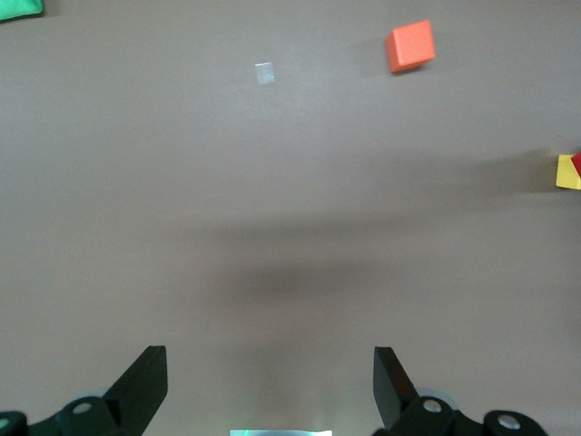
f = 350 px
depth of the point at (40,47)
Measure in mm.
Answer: 528 mm
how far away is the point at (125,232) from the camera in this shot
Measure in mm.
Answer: 590 mm
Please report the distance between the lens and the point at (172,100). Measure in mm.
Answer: 541 mm
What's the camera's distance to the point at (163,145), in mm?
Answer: 557 mm
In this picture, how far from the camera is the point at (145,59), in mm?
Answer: 528 mm
